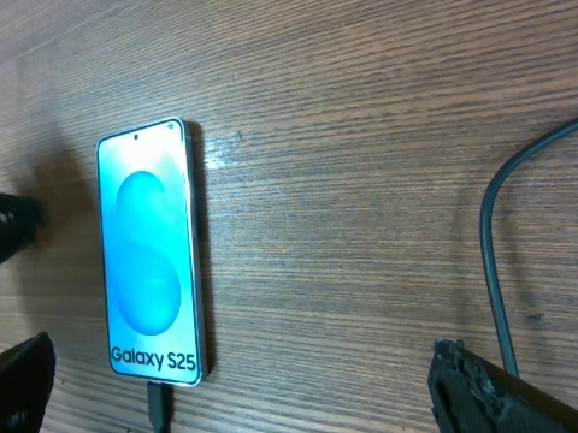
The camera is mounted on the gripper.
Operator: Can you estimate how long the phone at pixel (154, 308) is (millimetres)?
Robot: Approximately 144 mm
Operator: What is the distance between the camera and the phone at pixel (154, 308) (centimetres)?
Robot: Approximately 21.8 cm
